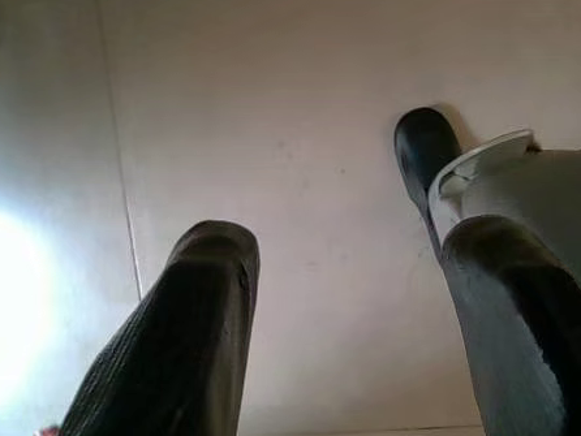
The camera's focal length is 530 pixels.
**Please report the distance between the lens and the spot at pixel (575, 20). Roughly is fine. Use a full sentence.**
The spot at pixel (575, 20) has a depth from the camera of 55 centimeters.

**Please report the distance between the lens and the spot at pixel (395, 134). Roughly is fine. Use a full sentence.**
The spot at pixel (395, 134) has a depth from the camera of 60 centimeters.

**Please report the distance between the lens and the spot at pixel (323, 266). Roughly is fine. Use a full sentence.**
The spot at pixel (323, 266) has a depth from the camera of 64 centimeters.

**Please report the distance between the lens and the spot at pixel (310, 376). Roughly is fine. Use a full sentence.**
The spot at pixel (310, 376) has a depth from the camera of 66 centimeters.

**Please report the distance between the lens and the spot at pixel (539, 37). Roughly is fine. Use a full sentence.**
The spot at pixel (539, 37) has a depth from the camera of 56 centimeters.

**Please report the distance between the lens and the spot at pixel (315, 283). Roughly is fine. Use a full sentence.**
The spot at pixel (315, 283) has a depth from the camera of 65 centimeters.

